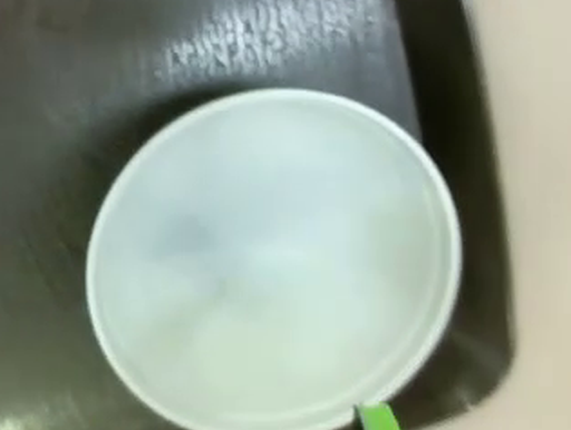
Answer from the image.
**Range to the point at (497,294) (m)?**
0.25m

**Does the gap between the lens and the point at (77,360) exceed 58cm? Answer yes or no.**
No

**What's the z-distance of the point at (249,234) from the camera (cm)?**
23cm

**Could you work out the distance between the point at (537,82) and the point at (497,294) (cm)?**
9cm

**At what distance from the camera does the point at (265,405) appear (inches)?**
8in

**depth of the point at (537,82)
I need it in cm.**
25cm

